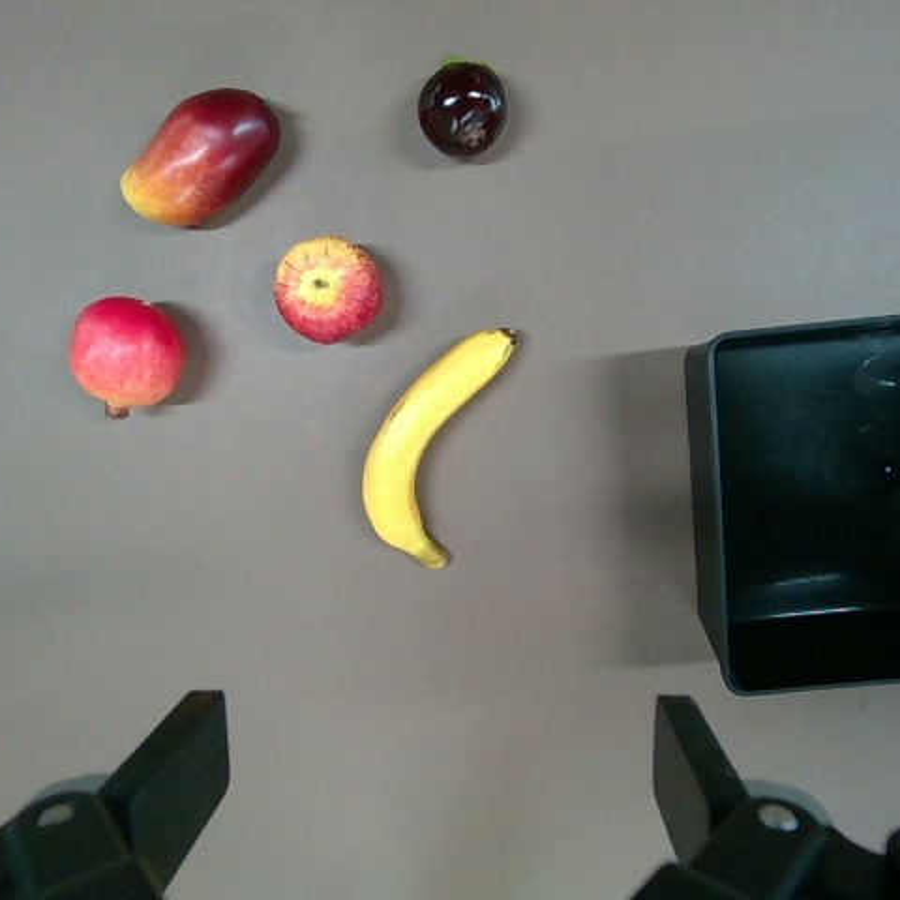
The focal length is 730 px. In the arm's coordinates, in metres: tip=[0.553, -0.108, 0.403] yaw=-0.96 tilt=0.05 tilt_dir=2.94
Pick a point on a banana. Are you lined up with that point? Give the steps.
Banana: at (482, 355)
Spot straight below the gripper: (491, 473)
Error right in the picture ≈ -0.003 m
Error up in the picture ≈ 0.091 m
Picture right, in the arm's axes = (cos(yaw), sin(yaw)) = (cos(-0.96), sin(-0.96)) = (0.574, -0.819)
Picture up, in the arm's axes = (-sin(yaw), cos(yaw)) = (0.819, 0.574)
Move = error right × picture right + error up × picture up = -0.003 × (0.574, -0.819) + 0.091 × (0.819, 0.574) = (0.073, 0.055) m
Goal = tip + move = (0.553, -0.108) + (0.073, 0.055) = (0.626, -0.053) m
Distance to move = √(0.073² + 0.055²) = 0.091 m
Lined up (within 0.02 m)? 0.091 ≥ 0.02, so no
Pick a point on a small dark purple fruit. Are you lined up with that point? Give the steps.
Small dark purple fruit: at (462, 104)
Spot straight below the gripper: (491, 473)
Error right in the picture ≈ -0.012 m
Error up in the picture ≈ 0.256 m
Picture right, in the arm's axes = (cos(yaw), sin(yaw)) = (cos(-0.96), sin(-0.96)) = (0.574, -0.819)
Picture up, in the arm's axes = (-sin(yaw), cos(yaw)) = (0.819, 0.574)
Move = error right × picture right + error up × picture up = -0.012 × (0.574, -0.819) + 0.256 × (0.819, 0.574) = (0.203, 0.157) m
Goal = tip + move = (0.553, -0.108) + (0.203, 0.157) = (0.756, 0.049) m
Distance to move = √(0.203² + 0.157²) = 0.257 m
Lined up (within 0.02 m)? 0.257 ≥ 0.02, so no
